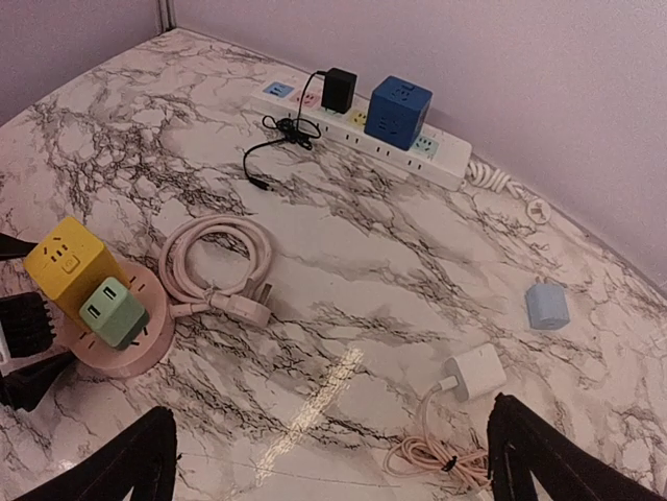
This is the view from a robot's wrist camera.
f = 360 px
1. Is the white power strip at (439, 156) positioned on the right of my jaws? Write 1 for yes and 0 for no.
1
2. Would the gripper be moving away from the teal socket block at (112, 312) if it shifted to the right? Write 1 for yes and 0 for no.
1
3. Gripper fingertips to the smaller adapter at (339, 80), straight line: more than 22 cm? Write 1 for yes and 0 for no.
1
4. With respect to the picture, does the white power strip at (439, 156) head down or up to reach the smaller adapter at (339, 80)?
up
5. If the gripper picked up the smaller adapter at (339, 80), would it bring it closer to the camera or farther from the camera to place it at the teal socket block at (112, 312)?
closer
